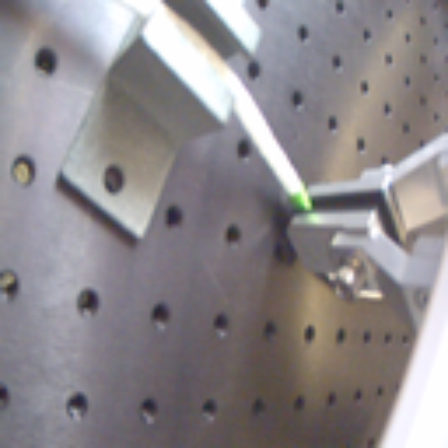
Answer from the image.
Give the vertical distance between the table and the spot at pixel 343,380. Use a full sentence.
The spot at pixel 343,380 is 0.0in above the table.

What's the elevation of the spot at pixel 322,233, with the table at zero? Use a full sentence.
Measured up from the table, the spot at pixel 322,233 is at 1.1in.

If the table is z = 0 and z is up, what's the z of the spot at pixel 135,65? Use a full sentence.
Measured up from the table, the spot at pixel 135,65 is at 0.7in.

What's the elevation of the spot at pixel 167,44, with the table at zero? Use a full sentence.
Relative to the table, the height of the spot at pixel 167,44 is 1.1in.

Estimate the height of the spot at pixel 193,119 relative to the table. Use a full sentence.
Measured up from the table, the spot at pixel 193,119 is at 0.8in.

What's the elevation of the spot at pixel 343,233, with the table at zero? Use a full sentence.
The spot at pixel 343,233 is 1.5in above the table.

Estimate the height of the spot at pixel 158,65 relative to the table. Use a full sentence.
Relative to the table, the height of the spot at pixel 158,65 is 1.0in.

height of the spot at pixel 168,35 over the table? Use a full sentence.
Relative to the table, the height of the spot at pixel 168,35 is 1.1in.

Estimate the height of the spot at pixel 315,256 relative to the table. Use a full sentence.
Measured up from the table, the spot at pixel 315,256 is at 0.8in.

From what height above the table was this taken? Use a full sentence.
The lens's height over the table is 4.2in.

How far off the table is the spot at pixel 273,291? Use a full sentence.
Relative to the table, the height of the spot at pixel 273,291 is 0.0in.

